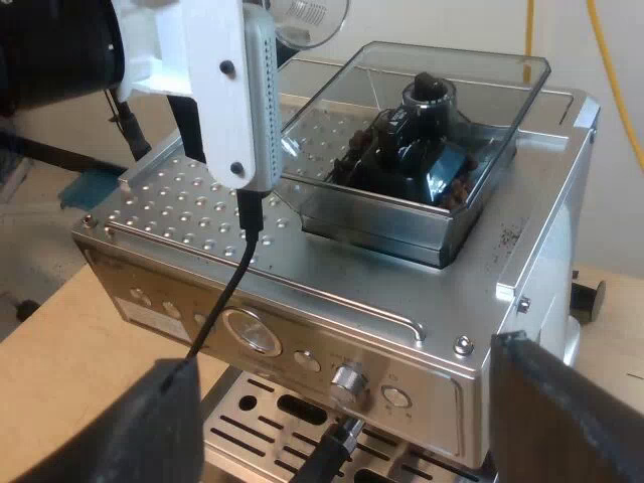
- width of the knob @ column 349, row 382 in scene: 2 centimeters
